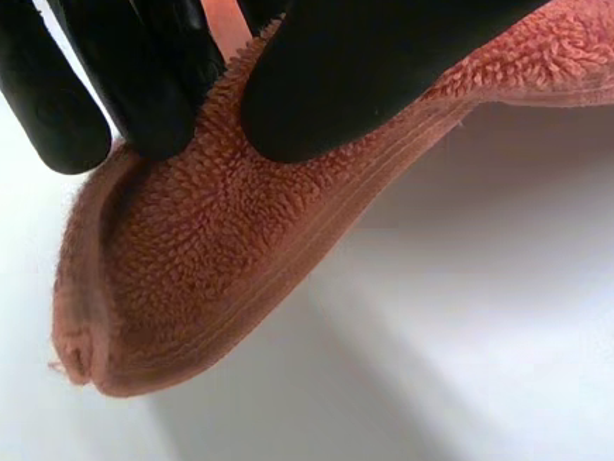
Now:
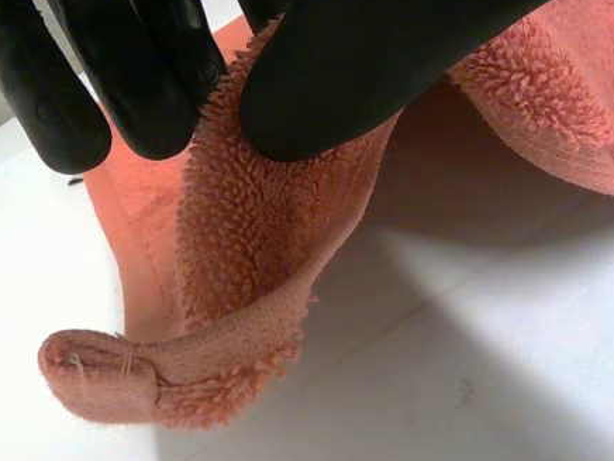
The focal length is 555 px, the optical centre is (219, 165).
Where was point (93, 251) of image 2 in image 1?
[24, 194]
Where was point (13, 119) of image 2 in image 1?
out of view
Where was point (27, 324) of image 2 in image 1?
out of view
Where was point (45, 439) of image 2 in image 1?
[22, 327]
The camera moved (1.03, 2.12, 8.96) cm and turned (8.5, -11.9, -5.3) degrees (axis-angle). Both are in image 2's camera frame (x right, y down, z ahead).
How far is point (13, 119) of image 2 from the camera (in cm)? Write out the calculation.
Match in image 1: out of view, so can't triangulate
Depth ≈ 63.4 cm
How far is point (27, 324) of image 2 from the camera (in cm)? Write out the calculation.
Match in image 1: out of view, so can't triangulate
Depth ≈ 26.6 cm
